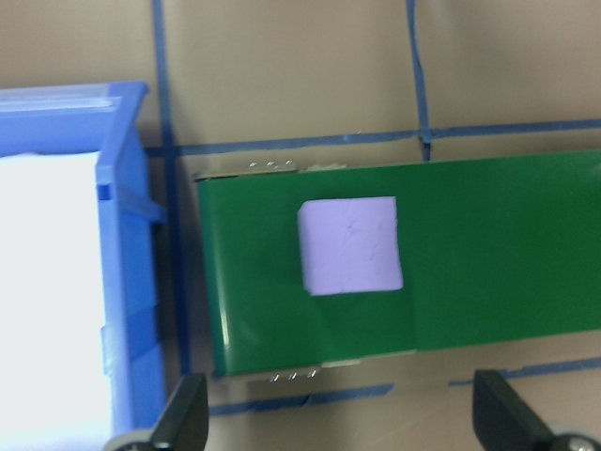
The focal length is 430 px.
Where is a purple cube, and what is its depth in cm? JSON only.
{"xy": [349, 246], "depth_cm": 31.9}
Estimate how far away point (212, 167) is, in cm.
40.1
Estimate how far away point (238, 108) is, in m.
0.406
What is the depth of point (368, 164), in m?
0.412
